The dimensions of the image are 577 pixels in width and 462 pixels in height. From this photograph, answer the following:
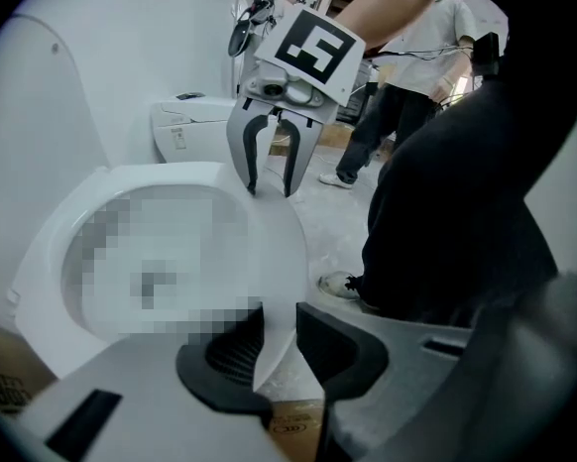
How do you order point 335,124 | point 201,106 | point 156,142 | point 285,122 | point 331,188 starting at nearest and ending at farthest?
point 285,122 → point 201,106 → point 156,142 → point 331,188 → point 335,124

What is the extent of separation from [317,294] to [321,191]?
2.193ft

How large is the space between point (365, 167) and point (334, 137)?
54.7 cm

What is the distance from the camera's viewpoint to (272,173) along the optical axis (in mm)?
1004

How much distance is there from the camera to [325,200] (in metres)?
0.893

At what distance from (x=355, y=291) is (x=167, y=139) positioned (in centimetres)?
102.1

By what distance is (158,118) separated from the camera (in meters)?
0.437

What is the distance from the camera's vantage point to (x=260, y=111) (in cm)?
14.0

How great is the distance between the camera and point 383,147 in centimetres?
173.6

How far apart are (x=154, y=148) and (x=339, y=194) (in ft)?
3.751

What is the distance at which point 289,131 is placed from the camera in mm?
171

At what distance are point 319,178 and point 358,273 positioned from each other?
2.390 ft

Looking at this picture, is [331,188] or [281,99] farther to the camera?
[331,188]

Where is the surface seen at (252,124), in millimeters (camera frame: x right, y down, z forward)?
(-42, -127, 153)

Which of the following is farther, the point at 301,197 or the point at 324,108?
the point at 301,197

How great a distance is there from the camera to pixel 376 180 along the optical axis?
126.4 cm

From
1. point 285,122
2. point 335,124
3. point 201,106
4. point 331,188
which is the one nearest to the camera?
point 285,122

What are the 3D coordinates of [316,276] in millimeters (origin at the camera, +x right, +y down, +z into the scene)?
(110, 175, 561)

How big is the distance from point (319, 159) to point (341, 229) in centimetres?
89.4

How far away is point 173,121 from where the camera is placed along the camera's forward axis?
454 millimetres

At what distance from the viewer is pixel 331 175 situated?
3.529ft

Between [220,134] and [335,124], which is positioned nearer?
[220,134]

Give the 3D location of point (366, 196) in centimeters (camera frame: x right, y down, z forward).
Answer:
(57.4, -25.1, 102.5)
